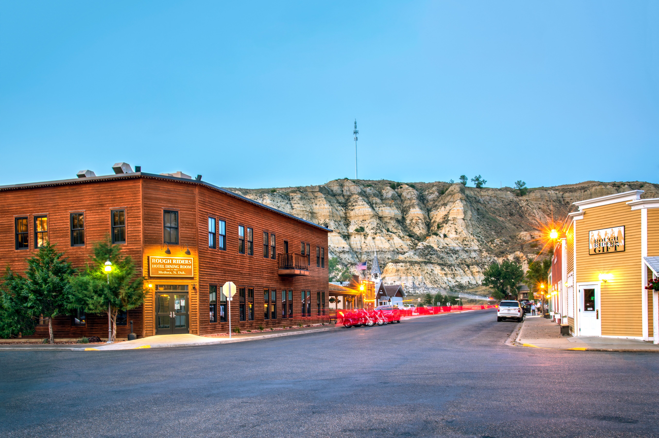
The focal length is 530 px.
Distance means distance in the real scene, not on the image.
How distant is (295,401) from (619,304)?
61.5 feet

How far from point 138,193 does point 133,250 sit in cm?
291

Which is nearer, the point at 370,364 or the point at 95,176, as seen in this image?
the point at 370,364

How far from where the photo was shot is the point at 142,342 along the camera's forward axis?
24.2 metres

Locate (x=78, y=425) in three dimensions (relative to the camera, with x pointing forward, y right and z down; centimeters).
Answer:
(809, -381, 315)

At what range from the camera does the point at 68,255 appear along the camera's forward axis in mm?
28156

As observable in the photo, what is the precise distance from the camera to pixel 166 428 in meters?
7.75

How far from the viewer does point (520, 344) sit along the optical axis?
22.9 meters

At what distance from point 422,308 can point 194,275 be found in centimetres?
5198

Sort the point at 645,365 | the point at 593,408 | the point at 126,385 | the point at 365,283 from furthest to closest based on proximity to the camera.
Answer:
the point at 365,283
the point at 645,365
the point at 126,385
the point at 593,408

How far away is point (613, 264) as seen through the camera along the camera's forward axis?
2348 centimetres

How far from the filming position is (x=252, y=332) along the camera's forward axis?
3294 cm

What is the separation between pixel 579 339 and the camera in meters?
23.8

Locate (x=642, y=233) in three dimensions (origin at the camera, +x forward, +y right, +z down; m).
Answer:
(22.12, 13.03, 0.61)

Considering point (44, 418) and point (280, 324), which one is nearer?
point (44, 418)

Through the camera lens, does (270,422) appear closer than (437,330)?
Yes

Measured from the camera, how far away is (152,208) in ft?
89.1

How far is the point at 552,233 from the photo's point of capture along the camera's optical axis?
88.0ft

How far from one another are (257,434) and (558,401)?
5.43 meters

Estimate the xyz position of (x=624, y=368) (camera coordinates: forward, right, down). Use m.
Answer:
(13.92, 7.74, 3.93)

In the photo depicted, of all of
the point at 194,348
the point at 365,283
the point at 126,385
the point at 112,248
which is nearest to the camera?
the point at 126,385

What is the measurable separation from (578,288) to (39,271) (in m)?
26.0

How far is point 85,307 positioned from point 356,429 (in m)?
21.6
